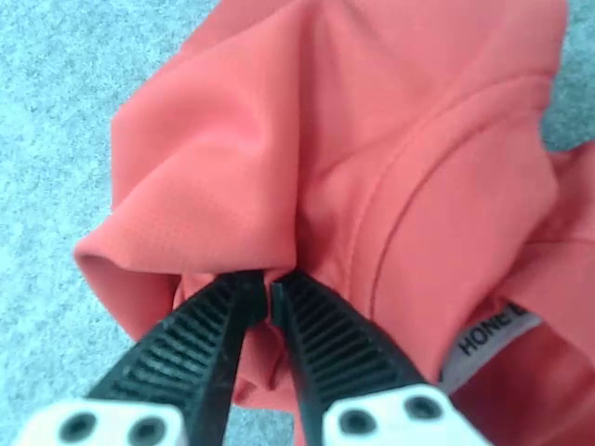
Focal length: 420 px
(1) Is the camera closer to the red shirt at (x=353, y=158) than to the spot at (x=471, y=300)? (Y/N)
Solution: N
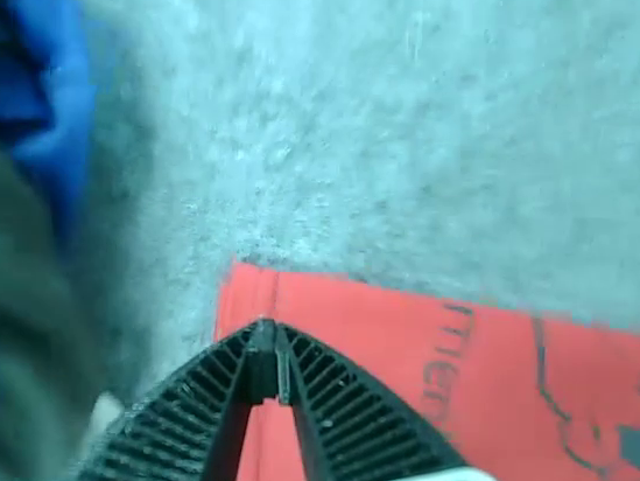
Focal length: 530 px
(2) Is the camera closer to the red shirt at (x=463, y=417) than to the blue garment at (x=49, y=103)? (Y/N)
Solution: N
